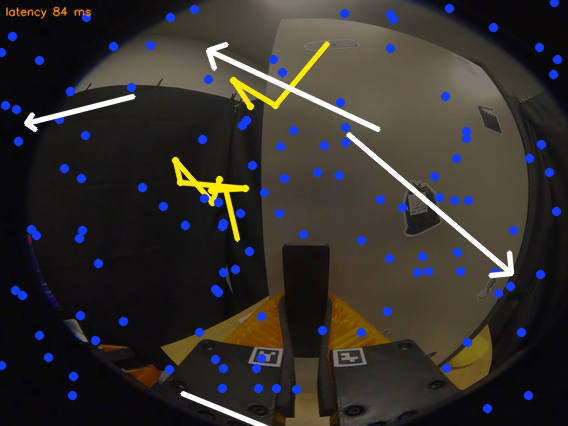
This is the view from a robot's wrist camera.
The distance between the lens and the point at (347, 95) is 13.1cm.
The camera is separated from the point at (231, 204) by 97.3cm.
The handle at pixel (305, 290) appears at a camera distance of 11.9cm.
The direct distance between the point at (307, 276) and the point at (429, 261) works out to 10.3cm.
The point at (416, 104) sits 11.1cm from the camera.
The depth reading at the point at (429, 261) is 11.6cm.
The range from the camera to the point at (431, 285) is 11.5cm.
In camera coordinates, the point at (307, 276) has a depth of 11.9cm.
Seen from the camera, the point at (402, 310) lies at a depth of 12.3cm.
